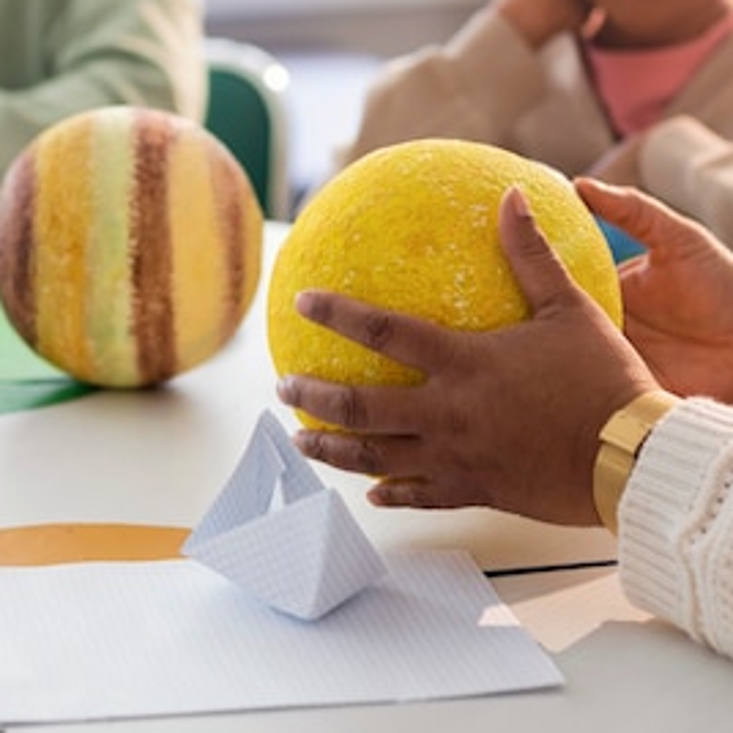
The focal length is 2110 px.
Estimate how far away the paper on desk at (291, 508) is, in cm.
88.5
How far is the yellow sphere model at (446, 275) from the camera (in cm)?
95.9
